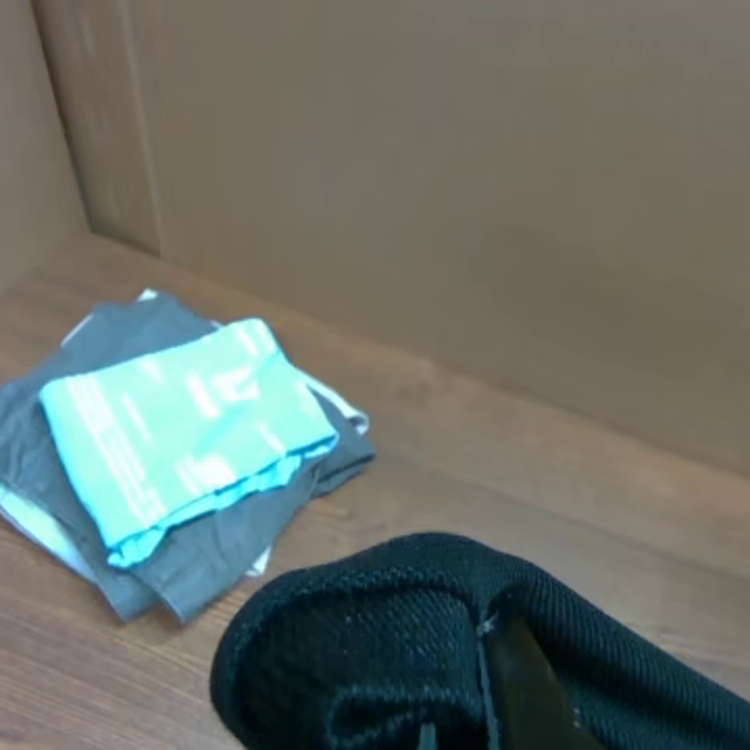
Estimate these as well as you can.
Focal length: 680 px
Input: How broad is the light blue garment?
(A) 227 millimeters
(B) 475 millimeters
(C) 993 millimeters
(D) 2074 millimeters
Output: A
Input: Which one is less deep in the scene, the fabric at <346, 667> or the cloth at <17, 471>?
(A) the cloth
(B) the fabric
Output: B
